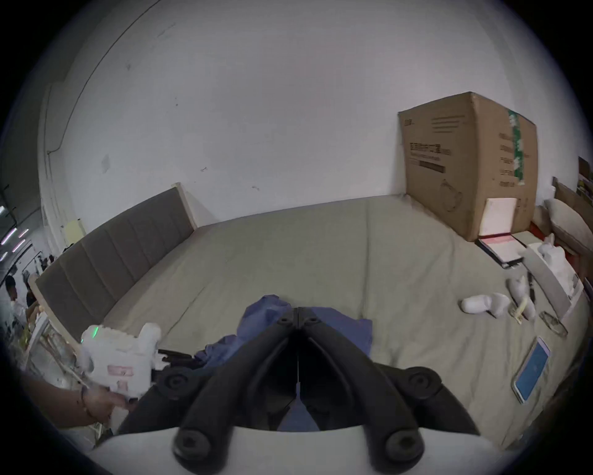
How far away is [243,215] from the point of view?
1153 millimetres

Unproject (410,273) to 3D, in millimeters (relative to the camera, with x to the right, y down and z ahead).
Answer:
(295, 91, 385)

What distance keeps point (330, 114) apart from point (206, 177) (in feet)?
2.904

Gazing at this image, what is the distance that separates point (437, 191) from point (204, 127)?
1345 millimetres

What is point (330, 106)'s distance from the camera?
0.780 meters

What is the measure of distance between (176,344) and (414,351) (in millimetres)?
526

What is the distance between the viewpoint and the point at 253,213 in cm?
114.2

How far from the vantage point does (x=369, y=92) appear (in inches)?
27.55

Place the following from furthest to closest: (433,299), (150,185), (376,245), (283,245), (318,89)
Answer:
(150,185)
(318,89)
(283,245)
(376,245)
(433,299)

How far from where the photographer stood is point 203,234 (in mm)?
1021

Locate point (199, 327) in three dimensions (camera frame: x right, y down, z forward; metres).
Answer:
(-0.250, 0.230, 0.367)

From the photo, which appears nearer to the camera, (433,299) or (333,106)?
(433,299)

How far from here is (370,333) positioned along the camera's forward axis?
0.274 metres

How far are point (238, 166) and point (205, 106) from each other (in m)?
0.488

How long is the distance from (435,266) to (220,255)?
768 millimetres

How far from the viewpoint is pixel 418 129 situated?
601 millimetres

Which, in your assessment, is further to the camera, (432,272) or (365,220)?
(365,220)

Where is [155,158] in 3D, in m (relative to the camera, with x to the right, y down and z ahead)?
(-1.118, -0.629, 1.001)

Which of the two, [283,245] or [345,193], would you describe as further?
[345,193]

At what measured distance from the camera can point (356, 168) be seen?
92.6 centimetres

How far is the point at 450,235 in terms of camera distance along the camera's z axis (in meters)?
0.467

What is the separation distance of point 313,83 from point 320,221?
0.776 meters

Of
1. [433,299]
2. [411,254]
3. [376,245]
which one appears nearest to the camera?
[433,299]
